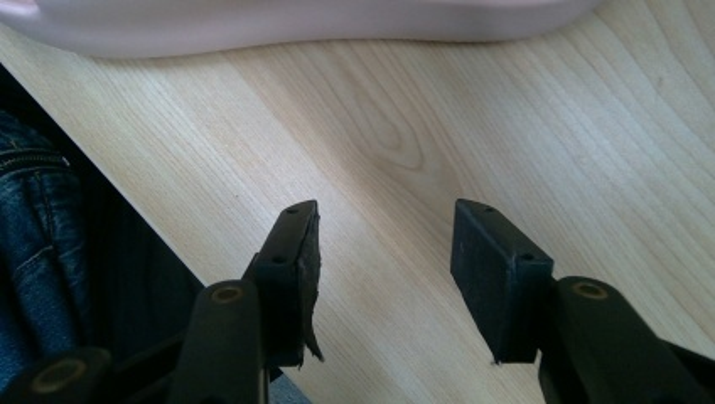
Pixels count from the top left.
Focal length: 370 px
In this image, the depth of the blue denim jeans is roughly 21.9 cm.
